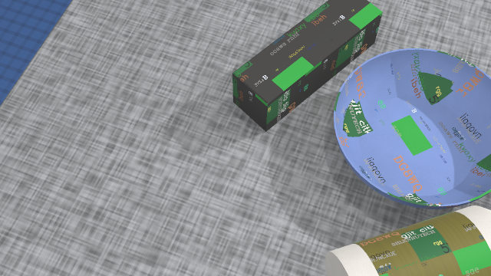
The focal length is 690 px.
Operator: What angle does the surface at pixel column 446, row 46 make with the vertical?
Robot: Approximately 90°.
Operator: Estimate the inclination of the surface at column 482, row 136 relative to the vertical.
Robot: Approximately 46°.
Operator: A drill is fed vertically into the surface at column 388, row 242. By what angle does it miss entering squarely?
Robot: Approximately 40°.
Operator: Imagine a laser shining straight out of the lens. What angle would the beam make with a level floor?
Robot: Approximately 60°.
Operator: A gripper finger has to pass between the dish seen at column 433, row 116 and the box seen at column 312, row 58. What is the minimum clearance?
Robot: Approximately 0.7 in.
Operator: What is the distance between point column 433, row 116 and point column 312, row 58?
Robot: Approximately 3.8 in.
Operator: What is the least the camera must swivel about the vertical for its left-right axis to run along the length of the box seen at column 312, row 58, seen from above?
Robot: Approximately 43°.
